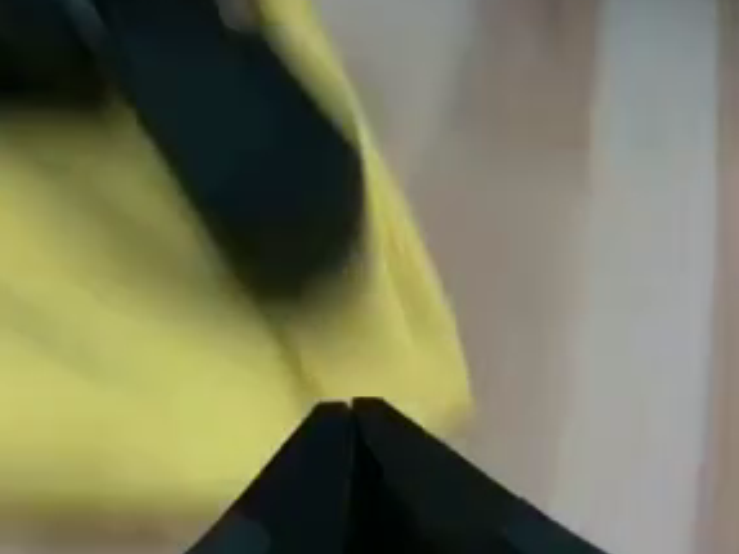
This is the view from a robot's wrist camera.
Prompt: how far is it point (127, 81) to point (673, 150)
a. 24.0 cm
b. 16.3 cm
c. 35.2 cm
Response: b.

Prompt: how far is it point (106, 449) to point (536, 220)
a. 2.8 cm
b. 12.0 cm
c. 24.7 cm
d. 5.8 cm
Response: b.

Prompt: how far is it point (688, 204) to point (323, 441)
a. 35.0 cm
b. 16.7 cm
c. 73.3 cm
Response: b.

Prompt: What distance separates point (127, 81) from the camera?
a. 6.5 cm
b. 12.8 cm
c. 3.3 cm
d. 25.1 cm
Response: b.

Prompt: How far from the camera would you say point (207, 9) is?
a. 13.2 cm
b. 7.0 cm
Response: a.

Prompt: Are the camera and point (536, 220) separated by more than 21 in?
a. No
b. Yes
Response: a.

